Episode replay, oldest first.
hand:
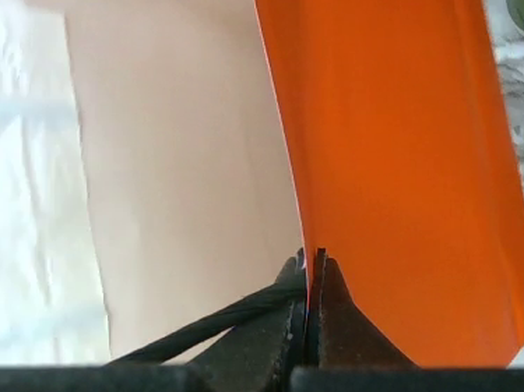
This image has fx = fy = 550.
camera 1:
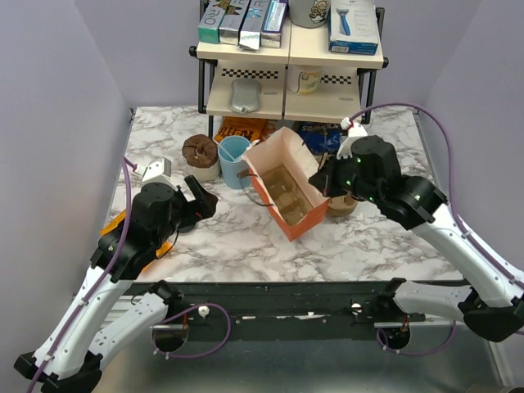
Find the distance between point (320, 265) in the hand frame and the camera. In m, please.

0.132 m.

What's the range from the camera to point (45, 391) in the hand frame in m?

0.035 m.

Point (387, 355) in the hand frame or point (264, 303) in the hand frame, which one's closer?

Point (387, 355) in the hand frame.

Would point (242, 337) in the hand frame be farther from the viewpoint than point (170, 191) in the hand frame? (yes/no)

No.

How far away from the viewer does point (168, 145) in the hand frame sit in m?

0.222 m.

